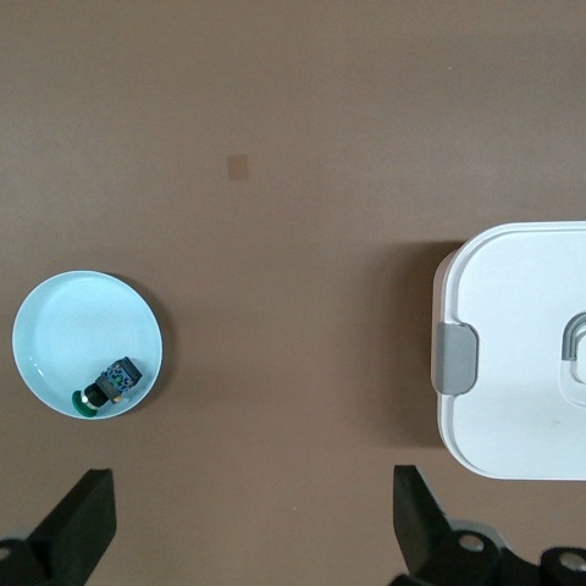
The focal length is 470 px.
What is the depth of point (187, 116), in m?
0.548
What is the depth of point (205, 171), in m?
0.556
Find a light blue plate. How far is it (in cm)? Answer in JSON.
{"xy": [83, 320], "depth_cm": 58.3}
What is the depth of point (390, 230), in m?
0.558
